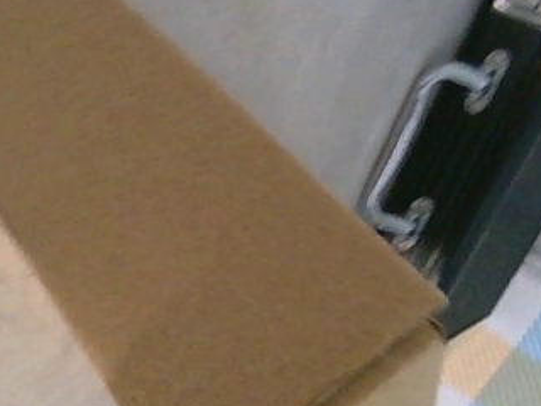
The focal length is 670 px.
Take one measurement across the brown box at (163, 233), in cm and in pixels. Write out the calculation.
Physical size: about 4.2 cm
Endpoints: (56, 300), (289, 156)
Size in pixels = sqrt((289 - 56)^2 + (300 - 156)^2) = 274 px
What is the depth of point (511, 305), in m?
0.847
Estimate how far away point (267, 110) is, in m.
0.293
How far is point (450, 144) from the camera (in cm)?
40.5
